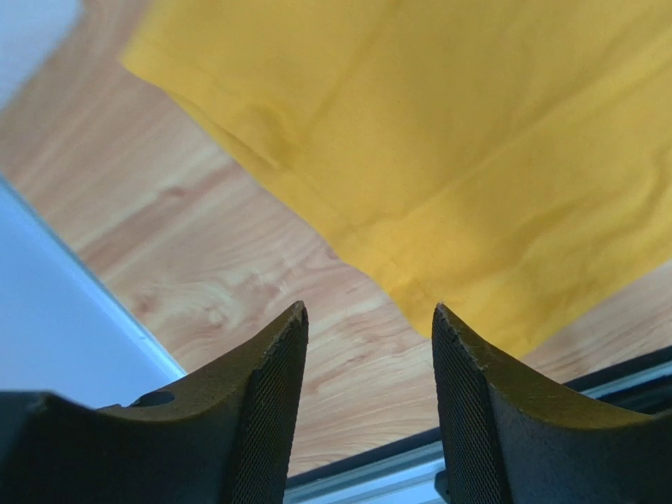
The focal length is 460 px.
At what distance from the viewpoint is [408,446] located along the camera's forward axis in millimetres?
370

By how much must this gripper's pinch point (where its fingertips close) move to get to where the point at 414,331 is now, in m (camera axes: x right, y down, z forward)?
(0.045, 0.036, 0.169)

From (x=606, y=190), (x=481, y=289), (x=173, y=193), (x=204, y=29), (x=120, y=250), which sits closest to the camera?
(x=606, y=190)

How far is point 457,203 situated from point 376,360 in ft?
0.45

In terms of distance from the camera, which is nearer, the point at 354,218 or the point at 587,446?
the point at 587,446

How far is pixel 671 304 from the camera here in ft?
0.86

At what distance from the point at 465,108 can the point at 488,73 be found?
0.02m

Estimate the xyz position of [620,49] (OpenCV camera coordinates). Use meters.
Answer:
(0.142, -0.101, 0.215)

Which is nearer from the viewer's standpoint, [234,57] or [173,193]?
[234,57]

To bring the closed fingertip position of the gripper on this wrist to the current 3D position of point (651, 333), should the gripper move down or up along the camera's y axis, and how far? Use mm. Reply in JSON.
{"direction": "down", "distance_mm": 32}

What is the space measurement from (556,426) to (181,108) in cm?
29.0

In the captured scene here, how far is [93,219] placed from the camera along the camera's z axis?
1.134 ft

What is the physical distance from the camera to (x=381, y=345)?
0.33 metres

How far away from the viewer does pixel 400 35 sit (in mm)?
239

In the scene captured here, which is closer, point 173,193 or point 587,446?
point 587,446

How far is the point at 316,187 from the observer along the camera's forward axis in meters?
0.29

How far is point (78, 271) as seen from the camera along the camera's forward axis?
37.8 cm

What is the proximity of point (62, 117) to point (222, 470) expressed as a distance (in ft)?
1.05

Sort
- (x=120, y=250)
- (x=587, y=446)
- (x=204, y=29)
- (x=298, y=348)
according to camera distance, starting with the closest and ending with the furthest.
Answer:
1. (x=587, y=446)
2. (x=298, y=348)
3. (x=204, y=29)
4. (x=120, y=250)

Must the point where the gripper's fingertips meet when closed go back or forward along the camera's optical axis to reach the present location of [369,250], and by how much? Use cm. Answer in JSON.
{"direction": "forward", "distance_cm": 15.1}

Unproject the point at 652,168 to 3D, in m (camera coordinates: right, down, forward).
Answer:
(0.172, -0.046, 0.233)

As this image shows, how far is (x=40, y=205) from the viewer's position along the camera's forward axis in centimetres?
35.2

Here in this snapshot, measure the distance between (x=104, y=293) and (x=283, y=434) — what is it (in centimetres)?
32.4

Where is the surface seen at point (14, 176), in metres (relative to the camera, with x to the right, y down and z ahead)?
(-0.232, -0.054, 0.346)

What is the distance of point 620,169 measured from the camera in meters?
0.24

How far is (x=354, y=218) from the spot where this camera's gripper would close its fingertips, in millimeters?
149
